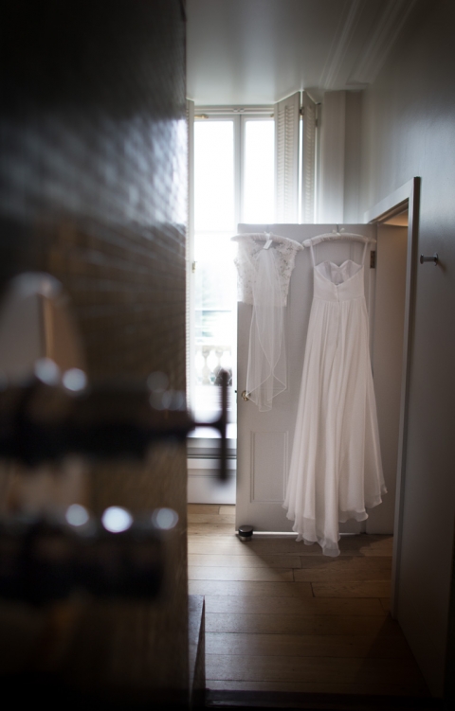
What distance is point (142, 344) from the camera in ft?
0.77

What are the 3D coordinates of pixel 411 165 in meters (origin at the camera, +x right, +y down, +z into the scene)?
(0.74, -0.77, 2.00)

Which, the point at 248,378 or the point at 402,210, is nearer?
the point at 402,210

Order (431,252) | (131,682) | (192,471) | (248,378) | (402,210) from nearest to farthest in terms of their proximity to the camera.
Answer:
(131,682)
(431,252)
(402,210)
(248,378)
(192,471)

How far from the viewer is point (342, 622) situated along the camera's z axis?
82.0 inches

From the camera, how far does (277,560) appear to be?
2.60 meters

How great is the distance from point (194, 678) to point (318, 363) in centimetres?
217

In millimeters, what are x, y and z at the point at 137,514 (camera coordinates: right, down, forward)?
(-40, 72, 224)

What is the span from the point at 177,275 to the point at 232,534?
2764mm

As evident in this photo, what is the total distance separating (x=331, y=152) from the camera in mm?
3105

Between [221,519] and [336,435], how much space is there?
101cm

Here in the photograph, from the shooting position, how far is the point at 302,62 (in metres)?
2.66

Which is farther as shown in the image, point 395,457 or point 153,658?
point 395,457

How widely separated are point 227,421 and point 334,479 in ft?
7.89

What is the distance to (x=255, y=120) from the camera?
10.7 feet

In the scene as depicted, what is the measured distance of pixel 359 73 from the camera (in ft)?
8.76

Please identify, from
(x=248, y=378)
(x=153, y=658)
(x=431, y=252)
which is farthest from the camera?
(x=248, y=378)

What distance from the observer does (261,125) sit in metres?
3.28

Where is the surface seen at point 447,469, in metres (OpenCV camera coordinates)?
(0.70, 0.36, 1.57)

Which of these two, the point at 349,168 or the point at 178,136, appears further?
the point at 349,168

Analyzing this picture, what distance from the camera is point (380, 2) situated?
78.7 inches

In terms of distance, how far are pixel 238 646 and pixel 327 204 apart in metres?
2.49

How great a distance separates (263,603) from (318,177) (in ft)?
8.12
